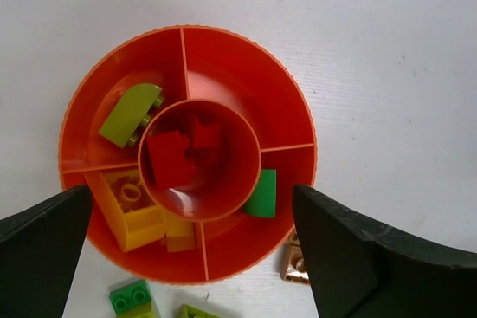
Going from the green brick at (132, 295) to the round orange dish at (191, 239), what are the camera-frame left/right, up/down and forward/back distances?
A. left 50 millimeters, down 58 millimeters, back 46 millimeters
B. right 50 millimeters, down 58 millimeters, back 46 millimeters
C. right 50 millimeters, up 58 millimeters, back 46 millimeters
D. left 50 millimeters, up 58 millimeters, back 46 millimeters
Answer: C
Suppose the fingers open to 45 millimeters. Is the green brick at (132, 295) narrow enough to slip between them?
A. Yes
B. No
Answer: A
